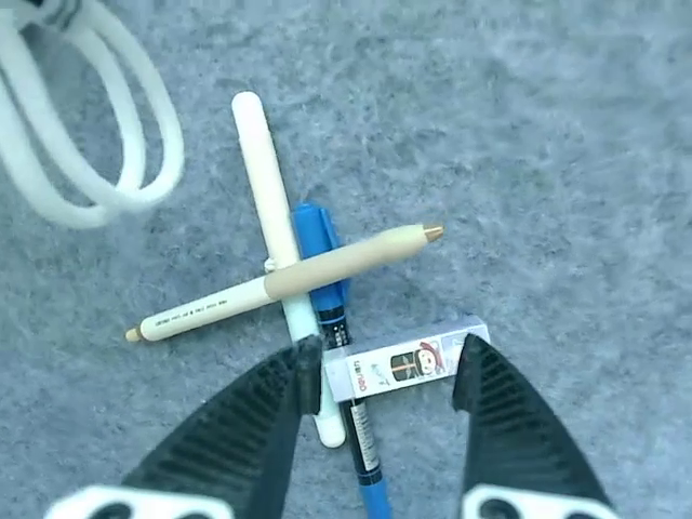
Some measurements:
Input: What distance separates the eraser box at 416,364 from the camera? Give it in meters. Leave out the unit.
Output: 0.173
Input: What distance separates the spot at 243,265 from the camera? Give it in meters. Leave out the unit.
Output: 0.201
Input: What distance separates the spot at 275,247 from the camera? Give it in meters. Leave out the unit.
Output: 0.188
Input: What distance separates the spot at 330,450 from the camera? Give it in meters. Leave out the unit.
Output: 0.208
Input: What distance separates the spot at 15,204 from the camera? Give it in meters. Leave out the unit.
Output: 0.219
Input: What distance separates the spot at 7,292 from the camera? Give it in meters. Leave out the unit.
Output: 0.227
